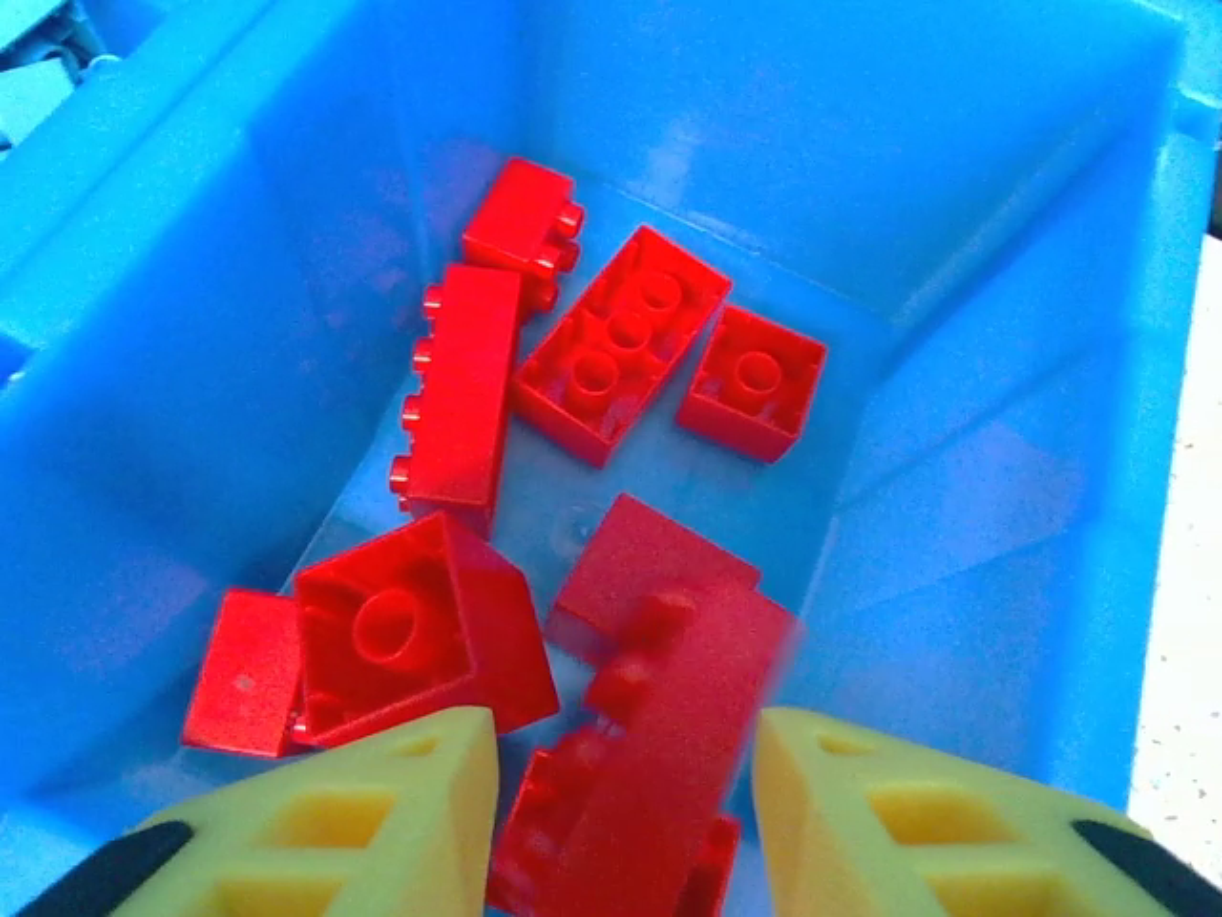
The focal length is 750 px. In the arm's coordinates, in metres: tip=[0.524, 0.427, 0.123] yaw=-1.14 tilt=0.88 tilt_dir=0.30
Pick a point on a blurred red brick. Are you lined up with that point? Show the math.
Blurred red brick: pixel (659, 746)
Where the gripper would land if it went straight down: (576, 760)
Error right in the image ≈ 0.014 m
Error up in the image ≈ 0.002 m
Image right, in the arm's axes = (cos(yaw), sin(yaw)) = (cos(-1.14), sin(-1.14)) = (0.418, -0.909)
Image up, in the arm's axes = (-sin(yaw), cos(yaw)) = (0.909, 0.418)
Move = error right × image right + error up × image up = 0.014 × (0.418, -0.909) + 0.002 × (0.909, 0.418) = (0.008, -0.012) m
New position = tip + move = (0.524, 0.427) + (0.008, -0.012) = (0.532, 0.415) m
Distance to move = √(0.008² + (-0.012)²) = 0.014 m
Lined up (within 0.02 m)? 0.014 < 0.02, so yes
